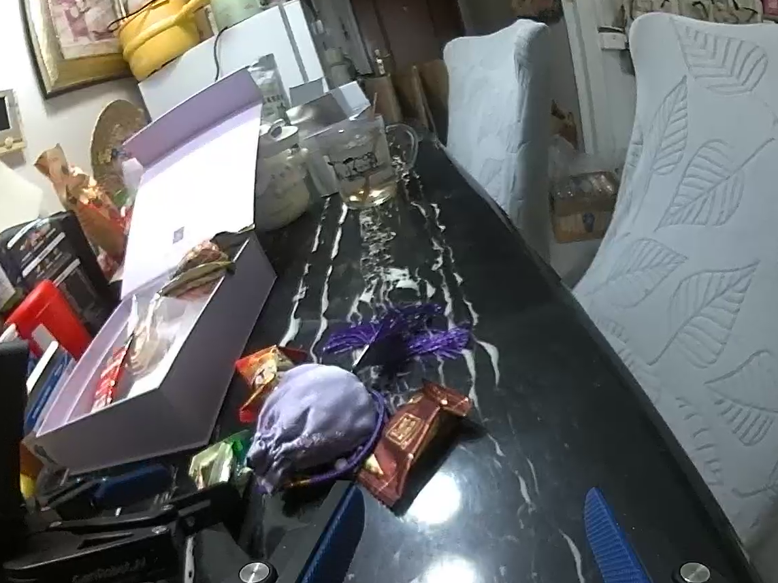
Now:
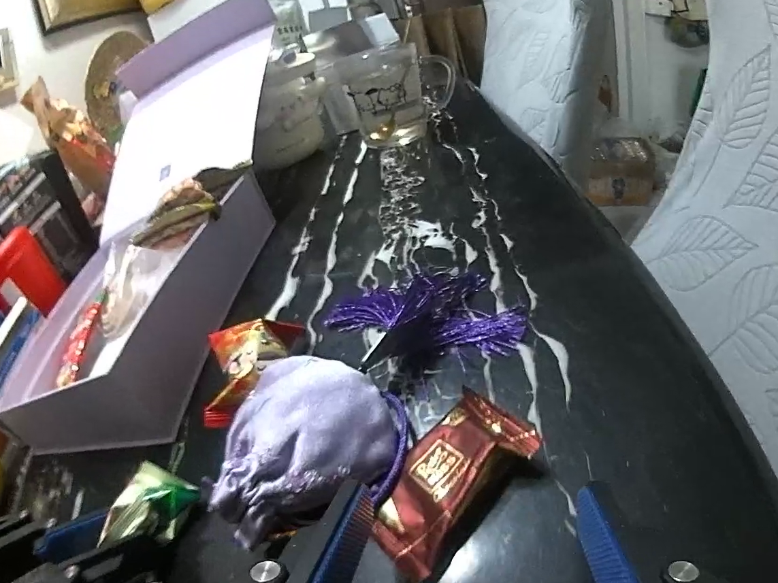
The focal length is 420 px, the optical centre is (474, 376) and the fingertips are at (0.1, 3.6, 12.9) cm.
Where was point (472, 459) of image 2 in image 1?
[426, 420]
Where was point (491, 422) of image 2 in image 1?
[440, 398]
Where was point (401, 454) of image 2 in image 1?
[379, 425]
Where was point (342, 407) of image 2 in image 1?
[339, 393]
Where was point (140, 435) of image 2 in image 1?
[176, 443]
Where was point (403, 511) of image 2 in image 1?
[381, 461]
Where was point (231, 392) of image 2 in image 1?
[259, 395]
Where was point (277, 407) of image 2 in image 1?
[295, 393]
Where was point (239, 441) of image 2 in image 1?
[267, 417]
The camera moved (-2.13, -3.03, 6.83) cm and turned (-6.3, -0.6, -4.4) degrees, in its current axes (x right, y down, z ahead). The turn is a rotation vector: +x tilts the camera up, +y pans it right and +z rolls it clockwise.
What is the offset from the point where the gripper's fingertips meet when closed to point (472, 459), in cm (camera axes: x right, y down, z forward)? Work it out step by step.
Match in image 1: (426, 420)
Lens distortion: small
Corrected for the turn = (426, 420) rotated by (6.3, 0.6, 4.4) degrees = (429, 370)
Disparity in y = 370 − 459 = -89 px
Pixels from centre = 370 − 376 = -6 px
Depth = (focal length × move down − pixels from centre × move ahead) / disparity = (420 × (-3.03) − (-6) × 6.83) / (-89) = (-1272.6 − (-40.98)) / (-89) = -1231.62 / (-89) = 13.8 cm
Right of the camera = (x − centre x) × depth / focal length = (472 − 474) × 13.8 / 420 = -0.1 cm
Down from the camera = (y − centre y) × depth / focal length = (459 − 376) × 13.8 / 420 = 2.7 cm
Offset = (right, down, depth) − fingertips = (-0.1, 2.7, 13.8) − (0.1, 3.6, 12.9) = (-0.2, -0.9, 0.9) cm
Between the fingers? maybe
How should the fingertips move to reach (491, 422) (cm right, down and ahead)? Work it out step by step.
Match in image 1: (440, 398)
Lens distortion: small
Corrected for the turn = (440, 398) rotated by (6.3, 0.6, 4.4) degrees = (445, 349)
Disparity in y = 349 − 422 = -73 px
Pixels from centre = 349 − 376 = -27 px
Depth = (focal length × move down − pixels from centre × move ahead) / disparity = (420 × (-3.03) − (-27) × 6.83) / (-73) = (-1272.6 − (-184.41)) / (-73) = -1088.19 / (-73) = 14.9 cm
Right of the camera = (x − centre x) × depth / focal length = (491 − 474) × 14.9 / 420 = 0.6 cm
Down from the camera = (y − centre y) × depth / focal length = (422 − 376) × 14.9 / 420 = 1.6 cm
Offset = (right, down, depth) − fingertips = (0.6, 1.6, 14.9) − (0.1, 3.6, 12.9) = (0.5, -2.0, 2.0) cm
Between the fingers? no
